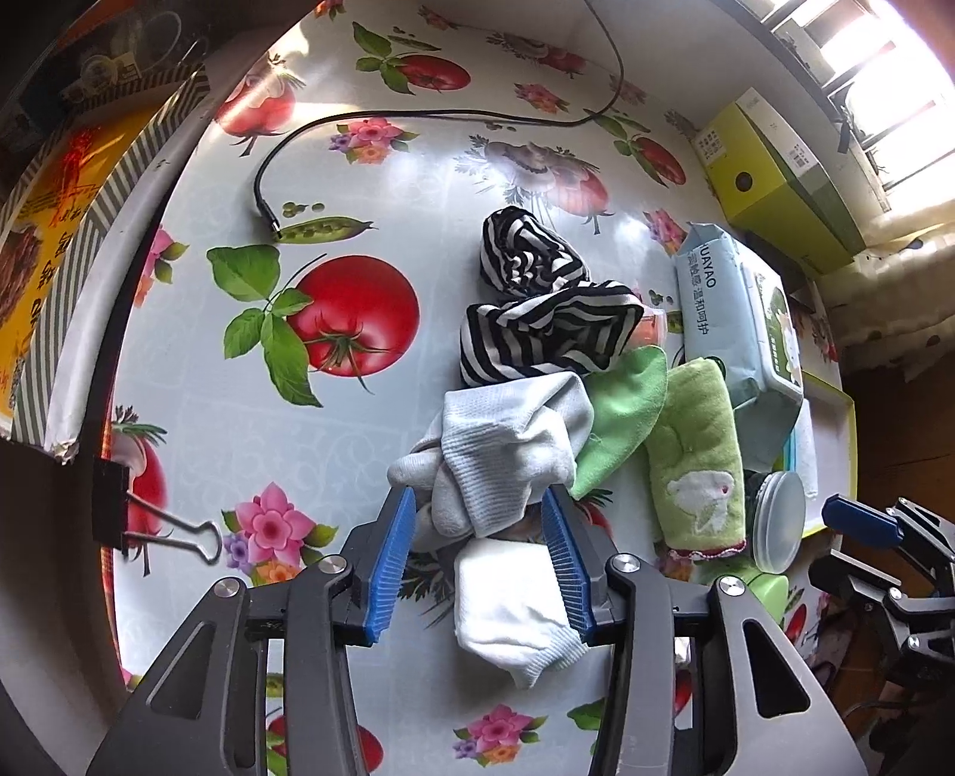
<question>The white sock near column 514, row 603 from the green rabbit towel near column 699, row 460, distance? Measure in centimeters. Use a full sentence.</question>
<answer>distance from the white sock near column 514, row 603 to the green rabbit towel near column 699, row 460 is roughly 12.5 cm</answer>
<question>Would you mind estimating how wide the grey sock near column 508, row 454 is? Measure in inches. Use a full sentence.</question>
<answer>The grey sock near column 508, row 454 is roughly 3.2 in across.</answer>
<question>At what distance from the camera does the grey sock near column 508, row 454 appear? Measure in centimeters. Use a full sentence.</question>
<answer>Along the camera's viewing axis, the grey sock near column 508, row 454 is 14.0 cm out.</answer>
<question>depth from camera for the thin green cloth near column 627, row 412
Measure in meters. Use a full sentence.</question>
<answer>The thin green cloth near column 627, row 412 is at a depth of 0.164 m.</answer>
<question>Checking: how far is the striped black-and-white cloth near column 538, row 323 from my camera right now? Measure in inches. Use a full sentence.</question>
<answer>The estimated depth of the striped black-and-white cloth near column 538, row 323 from the camera is 6.3 in.</answer>
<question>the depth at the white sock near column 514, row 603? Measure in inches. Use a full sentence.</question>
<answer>The camera sees the white sock near column 514, row 603 at a depth of 5.6 in.</answer>
